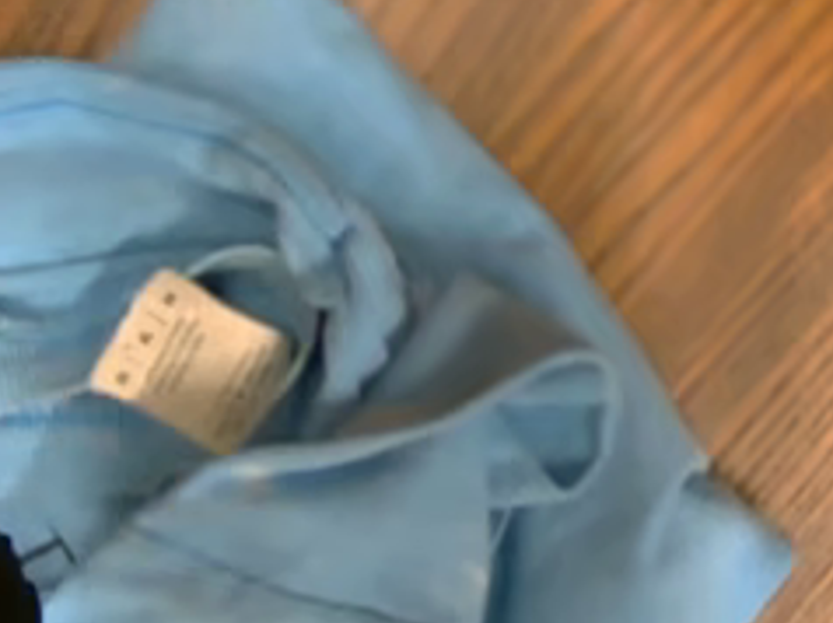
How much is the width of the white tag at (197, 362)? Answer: approximately 3.1 centimeters
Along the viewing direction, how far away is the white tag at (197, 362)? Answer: approximately 21.1 centimeters
